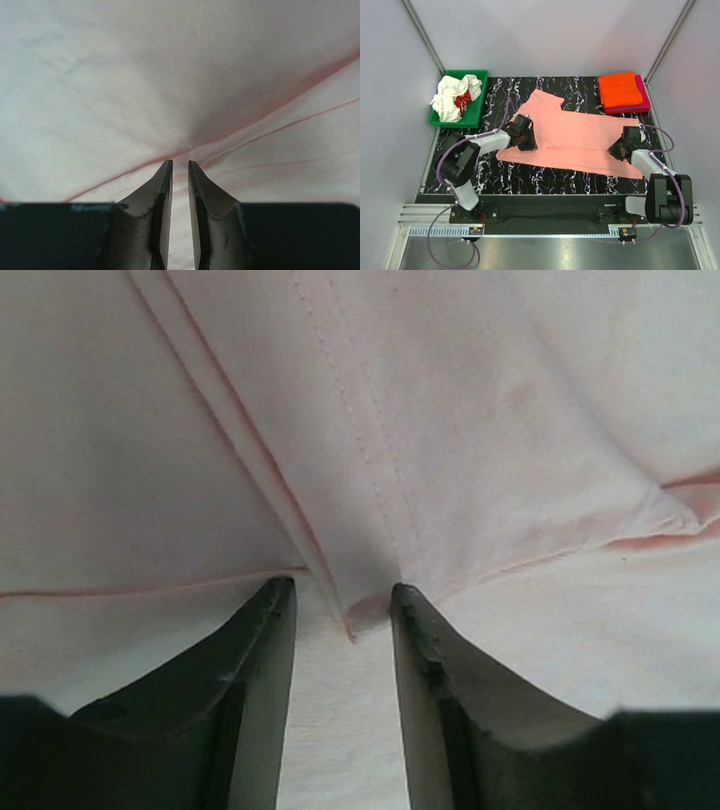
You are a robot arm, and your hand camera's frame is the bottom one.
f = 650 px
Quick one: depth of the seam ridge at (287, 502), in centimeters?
14.0 centimeters, roughly.
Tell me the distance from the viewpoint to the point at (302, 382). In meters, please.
Roughly 0.128 meters.
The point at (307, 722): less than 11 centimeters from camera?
No
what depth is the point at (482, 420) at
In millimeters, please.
Its depth is about 149 millimeters.
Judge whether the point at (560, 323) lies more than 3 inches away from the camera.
Yes
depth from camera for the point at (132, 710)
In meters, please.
Looks like 0.075 meters.
